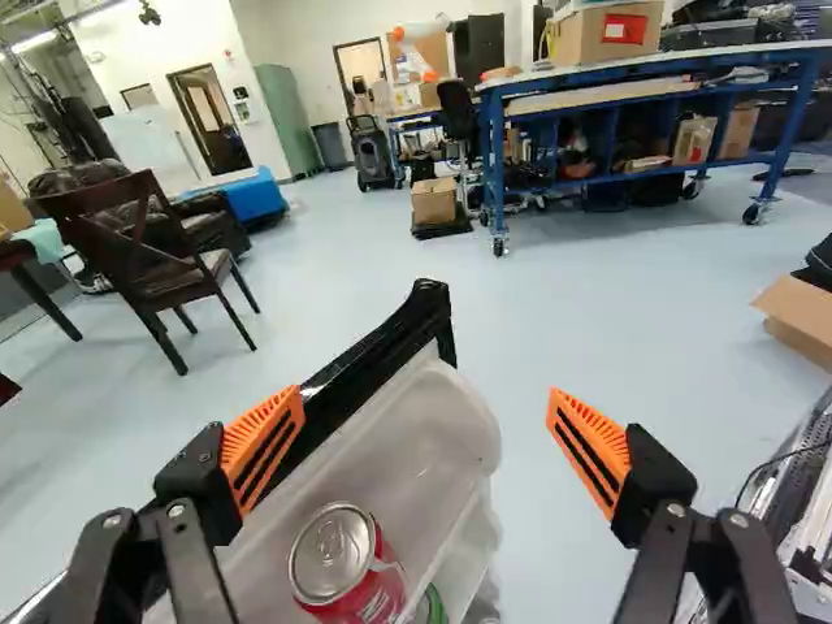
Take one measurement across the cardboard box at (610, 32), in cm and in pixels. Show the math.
Actual size: about 57.1 cm
Edge pixels: (548, 39), (660, 27)
Size in the image = sqrt((660 - 548)^2 + (39 - 27)^2) = 113 px
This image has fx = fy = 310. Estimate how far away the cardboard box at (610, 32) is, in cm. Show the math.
Distance = focal length * actual size / size in the image = 310 * 57.1 / 113 = 156.6 cm
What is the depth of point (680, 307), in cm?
146.9
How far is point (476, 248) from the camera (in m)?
2.37
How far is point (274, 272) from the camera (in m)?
2.58
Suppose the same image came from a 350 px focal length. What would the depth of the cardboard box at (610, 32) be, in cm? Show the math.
Distance = focal length * actual size / size in the image = 350 * 57.1 / 113 = 176.9 cm
